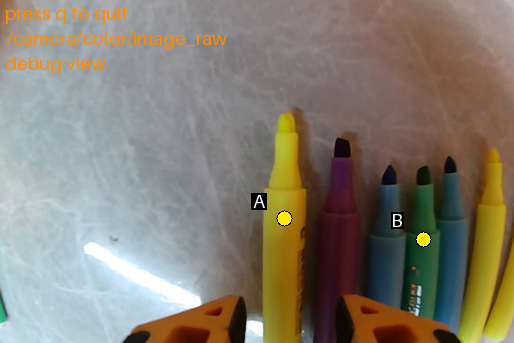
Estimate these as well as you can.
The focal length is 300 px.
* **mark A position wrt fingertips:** Left: 2 millimeters / up: 19 millimeters / forward: 20 millimeters
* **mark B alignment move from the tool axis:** Right: 51 millimeters / up: 8 millimeters
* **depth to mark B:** 101 millimeters
